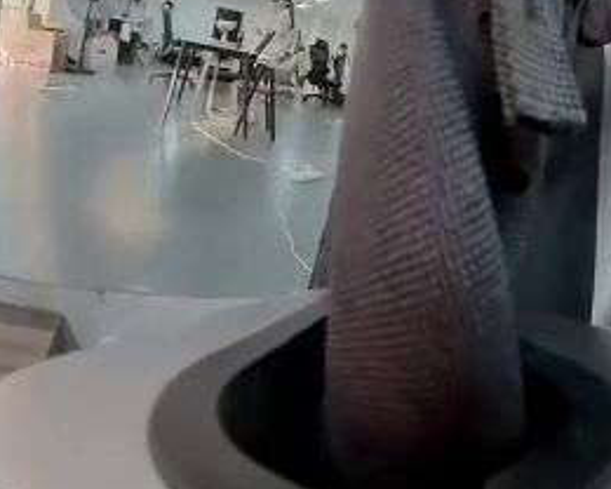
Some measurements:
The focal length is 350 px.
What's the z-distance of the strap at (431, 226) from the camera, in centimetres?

6.5 cm

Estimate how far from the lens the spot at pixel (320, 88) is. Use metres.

5.057 m

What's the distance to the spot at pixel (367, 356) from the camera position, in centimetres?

7.7 cm

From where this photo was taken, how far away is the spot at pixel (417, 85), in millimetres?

62 mm

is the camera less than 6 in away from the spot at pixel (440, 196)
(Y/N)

Y

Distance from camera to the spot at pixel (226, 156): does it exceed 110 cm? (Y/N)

Y

